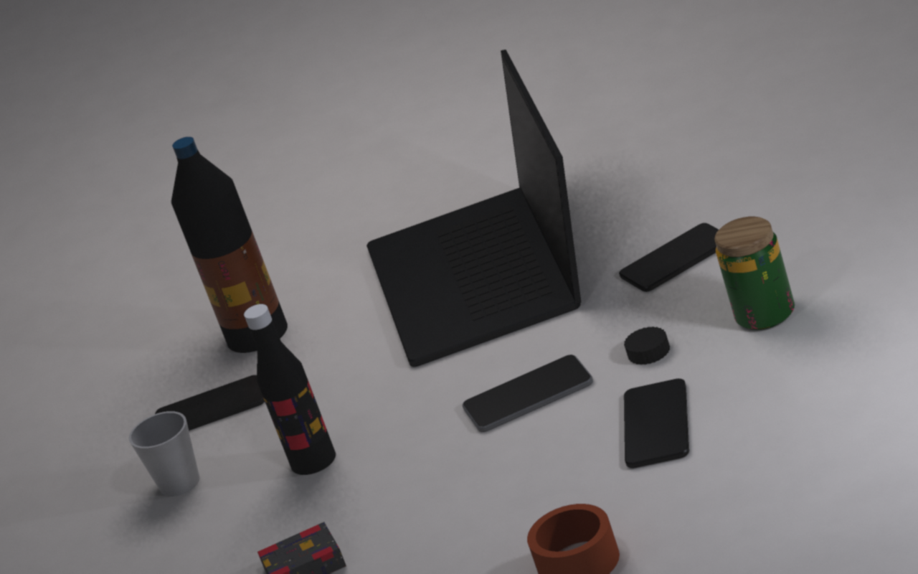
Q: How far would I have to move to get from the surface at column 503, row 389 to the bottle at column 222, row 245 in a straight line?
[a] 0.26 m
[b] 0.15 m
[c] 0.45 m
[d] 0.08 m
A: [c] 0.45 m
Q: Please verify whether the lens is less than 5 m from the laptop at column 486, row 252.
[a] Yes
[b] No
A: [a] Yes
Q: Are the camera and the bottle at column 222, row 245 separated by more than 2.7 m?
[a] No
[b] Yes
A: [b] Yes
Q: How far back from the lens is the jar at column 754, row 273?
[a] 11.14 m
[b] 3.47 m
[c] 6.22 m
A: [b] 3.47 m
